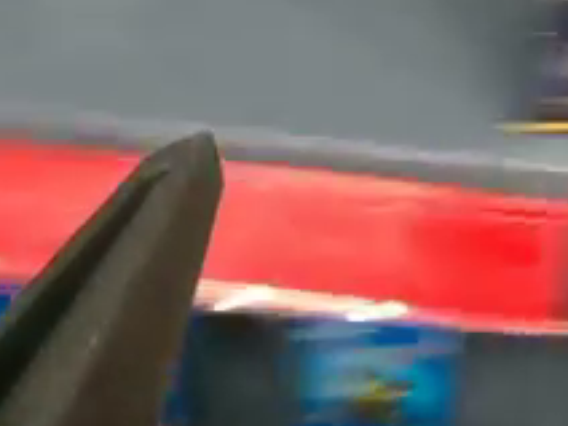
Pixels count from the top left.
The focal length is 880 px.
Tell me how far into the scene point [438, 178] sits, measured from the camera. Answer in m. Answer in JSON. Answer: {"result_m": 0.242}
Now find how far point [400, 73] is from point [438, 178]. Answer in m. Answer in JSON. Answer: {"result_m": 0.040}
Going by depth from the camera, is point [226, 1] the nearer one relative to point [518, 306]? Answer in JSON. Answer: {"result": false}
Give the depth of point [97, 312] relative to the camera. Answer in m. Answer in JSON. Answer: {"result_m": 0.098}
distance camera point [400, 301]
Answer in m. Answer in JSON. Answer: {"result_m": 0.248}
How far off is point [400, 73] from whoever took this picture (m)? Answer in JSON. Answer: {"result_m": 0.264}
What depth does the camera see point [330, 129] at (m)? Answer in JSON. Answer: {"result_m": 0.252}
